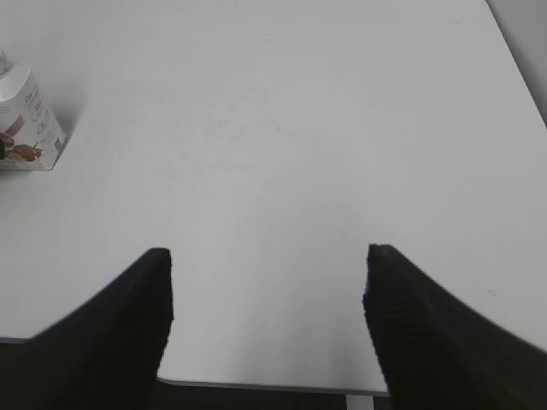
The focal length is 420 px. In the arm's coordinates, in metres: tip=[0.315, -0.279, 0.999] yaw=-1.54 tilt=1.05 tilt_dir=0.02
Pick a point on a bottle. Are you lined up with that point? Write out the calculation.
Bottle: pixel (26, 128)
Going straight down, the gripper lands at: (262, 409)
Gap right in the picture: about -0.213 m
Gap up in the picture: about 0.224 m
Picture right, in the arm's axes = (cos(yaw), sin(yaw)) = (cos(-1.54), sin(-1.54)) = (0.031, -1.000)
Picture up, in the arm's axes = (-sin(yaw), cos(yaw)) = (1.000, 0.031)
Move = gap right * picture right + gap up * picture up = -0.213 * (0.031, -1.000) + 0.224 * (1.000, 0.031) = (0.217, 0.220) m
Target = tip + move = (0.315, -0.279) + (0.217, 0.220) = (0.532, -0.059) m
Length of the move = sqrt(0.217^2 + 0.220^2) = 0.309 m
Lined up (within 0.02 m)? 0.309 >= 0.02, so no
